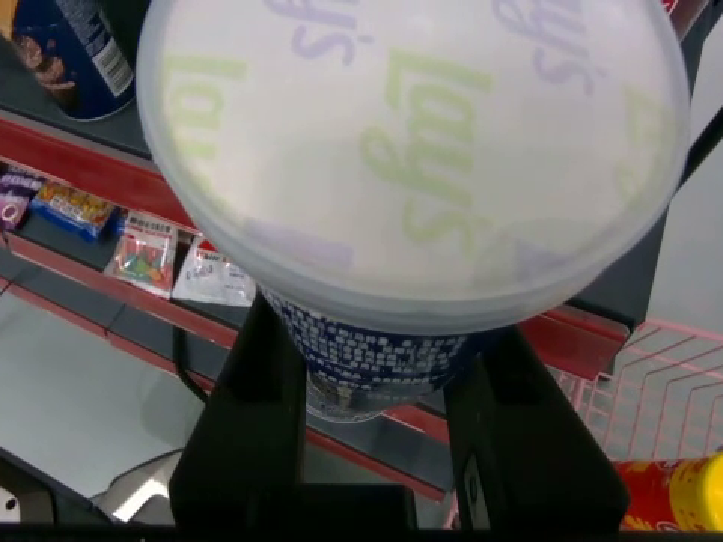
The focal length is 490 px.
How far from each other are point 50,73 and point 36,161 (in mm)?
92

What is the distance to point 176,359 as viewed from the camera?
1.144 metres

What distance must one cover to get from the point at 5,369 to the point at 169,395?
481 millimetres

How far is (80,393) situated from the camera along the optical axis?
119.9cm

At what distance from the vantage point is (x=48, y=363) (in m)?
1.233

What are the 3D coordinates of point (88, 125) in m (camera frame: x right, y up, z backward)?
(-0.202, 0.107, -0.347)

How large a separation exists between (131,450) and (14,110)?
997mm

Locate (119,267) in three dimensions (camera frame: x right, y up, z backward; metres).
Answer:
(-0.397, 0.006, -0.776)

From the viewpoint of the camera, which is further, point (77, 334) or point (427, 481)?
point (77, 334)

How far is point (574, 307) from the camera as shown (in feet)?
0.863

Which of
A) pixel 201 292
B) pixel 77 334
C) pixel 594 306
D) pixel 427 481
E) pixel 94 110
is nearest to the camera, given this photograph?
pixel 594 306

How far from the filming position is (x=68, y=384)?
47.61 inches

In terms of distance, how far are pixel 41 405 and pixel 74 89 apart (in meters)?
1.173

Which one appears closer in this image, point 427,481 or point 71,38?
point 71,38

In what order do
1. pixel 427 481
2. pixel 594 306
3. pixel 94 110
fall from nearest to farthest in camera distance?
pixel 594 306
pixel 94 110
pixel 427 481

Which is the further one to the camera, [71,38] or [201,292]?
[201,292]

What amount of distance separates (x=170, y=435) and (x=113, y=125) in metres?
0.983

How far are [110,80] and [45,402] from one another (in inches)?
46.16

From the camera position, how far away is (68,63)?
1.002 feet

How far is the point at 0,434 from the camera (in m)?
1.176

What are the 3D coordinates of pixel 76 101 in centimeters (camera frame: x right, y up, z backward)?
(-20.1, 11.9, -33.0)

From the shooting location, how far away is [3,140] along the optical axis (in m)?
0.371

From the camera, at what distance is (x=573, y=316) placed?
26.1 centimetres
